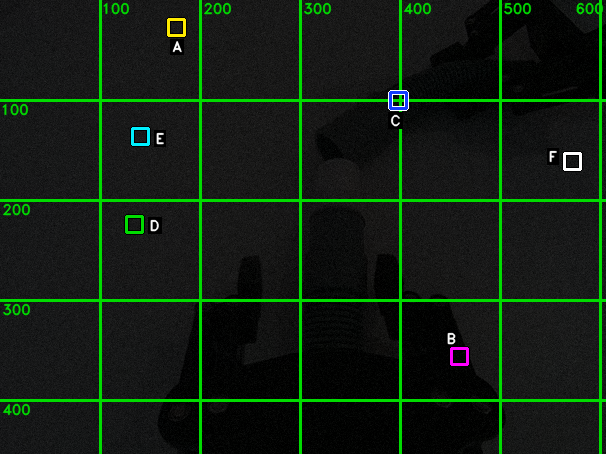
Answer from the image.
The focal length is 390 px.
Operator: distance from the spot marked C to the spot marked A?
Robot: 16.4 cm
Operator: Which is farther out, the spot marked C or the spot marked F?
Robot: the spot marked F
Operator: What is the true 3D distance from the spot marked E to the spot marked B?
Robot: 19.2 cm
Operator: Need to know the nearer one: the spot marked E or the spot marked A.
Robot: the spot marked E
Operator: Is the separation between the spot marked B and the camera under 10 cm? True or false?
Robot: false
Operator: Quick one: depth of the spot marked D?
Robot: 19.0 cm
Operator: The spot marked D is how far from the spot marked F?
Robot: 24.7 cm
